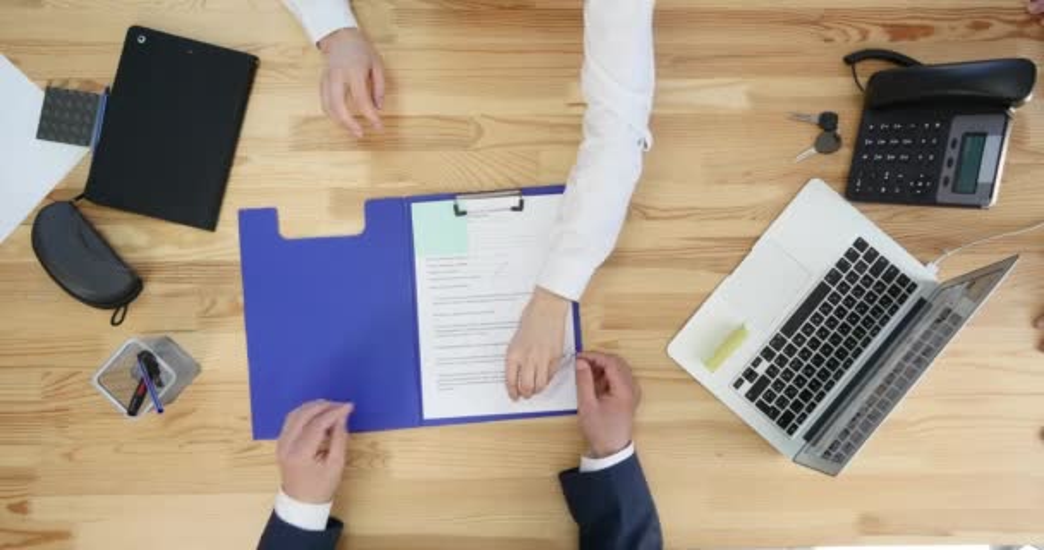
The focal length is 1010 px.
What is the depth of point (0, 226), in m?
1.35
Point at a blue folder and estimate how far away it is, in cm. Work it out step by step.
Pixel: (339, 320)
Endpoints: (239, 227), (490, 420)
Size in pixels = √((490 − 239)² + (420 − 227)²) = 317 px
True size ≈ 41.7 cm
Depth = focal length × true size ÷ size in pixels = 1010 × 41.7 ÷ 317 = 132.9 cm
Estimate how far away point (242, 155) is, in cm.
136.3
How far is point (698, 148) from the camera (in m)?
1.38
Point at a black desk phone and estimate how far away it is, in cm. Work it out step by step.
Pixel: (936, 129)
Endpoints: (849, 177), (1036, 74)
Size in pixels = √((1036 − 849)² + (177 − 74)²) = 213 px
True size ≈ 28.2 cm
Depth = focal length × true size ÷ size in pixels = 1010 × 28.2 ÷ 213 = 133.7 cm
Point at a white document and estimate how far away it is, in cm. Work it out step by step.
Pixel: (481, 303)
Endpoints: (479, 201), (483, 415)
Size in pixels = √((483 − 479)² + (415 − 201)²) = 214 px
True size ≈ 28.2 cm
Depth = focal length × true size ÷ size in pixels = 1010 × 28.2 ÷ 214 = 133.1 cm
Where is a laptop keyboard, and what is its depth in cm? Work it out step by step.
Pixel: (825, 336)
Endpoints: (761, 411), (890, 262)
Size in pixels = √((890 − 761)² + (411 − 262)²) = 197 px
True size ≈ 25.9 cm
Depth = focal length × true size ÷ size in pixels = 1010 × 25.9 ÷ 197 = 132.8 cm
